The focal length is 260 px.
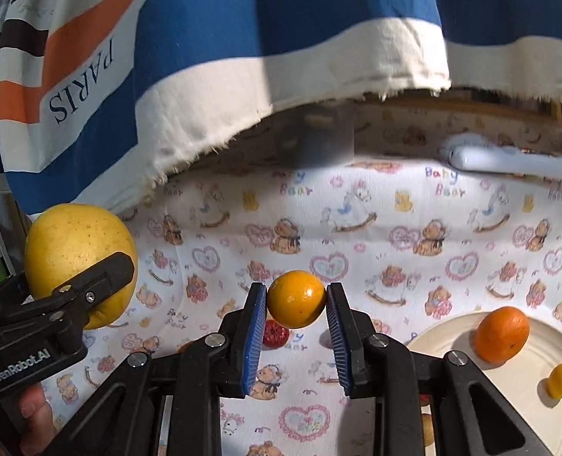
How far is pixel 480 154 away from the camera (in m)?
0.167

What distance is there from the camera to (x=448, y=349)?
6.77 inches

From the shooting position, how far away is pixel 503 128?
0.237m

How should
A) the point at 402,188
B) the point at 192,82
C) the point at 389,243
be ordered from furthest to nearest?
1. the point at 389,243
2. the point at 402,188
3. the point at 192,82

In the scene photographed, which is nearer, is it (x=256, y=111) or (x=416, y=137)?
(x=256, y=111)

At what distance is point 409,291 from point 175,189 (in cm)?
25.6

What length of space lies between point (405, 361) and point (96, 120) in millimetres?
291

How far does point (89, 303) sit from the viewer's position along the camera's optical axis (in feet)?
0.319

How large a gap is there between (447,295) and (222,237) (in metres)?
0.234

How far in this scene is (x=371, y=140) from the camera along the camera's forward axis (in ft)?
0.926

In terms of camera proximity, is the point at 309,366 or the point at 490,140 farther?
the point at 490,140

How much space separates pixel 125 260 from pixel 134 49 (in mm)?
126

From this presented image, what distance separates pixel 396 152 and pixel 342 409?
25.1 centimetres

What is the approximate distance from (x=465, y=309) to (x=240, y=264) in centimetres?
23.8

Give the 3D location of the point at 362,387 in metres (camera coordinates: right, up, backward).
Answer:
(0.023, -0.046, -0.063)

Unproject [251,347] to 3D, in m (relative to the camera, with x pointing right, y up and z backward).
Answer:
(-0.010, -0.039, -0.080)

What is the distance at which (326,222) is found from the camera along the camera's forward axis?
0.222 metres

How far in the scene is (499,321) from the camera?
139 mm

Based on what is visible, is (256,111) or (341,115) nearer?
(256,111)

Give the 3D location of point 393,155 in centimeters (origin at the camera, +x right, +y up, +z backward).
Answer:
(11.6, 7.6, -24.8)

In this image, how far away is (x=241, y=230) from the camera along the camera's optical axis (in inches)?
9.82

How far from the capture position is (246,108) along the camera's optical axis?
14.7 centimetres

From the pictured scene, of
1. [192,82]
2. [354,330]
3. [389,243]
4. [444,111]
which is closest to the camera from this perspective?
[354,330]
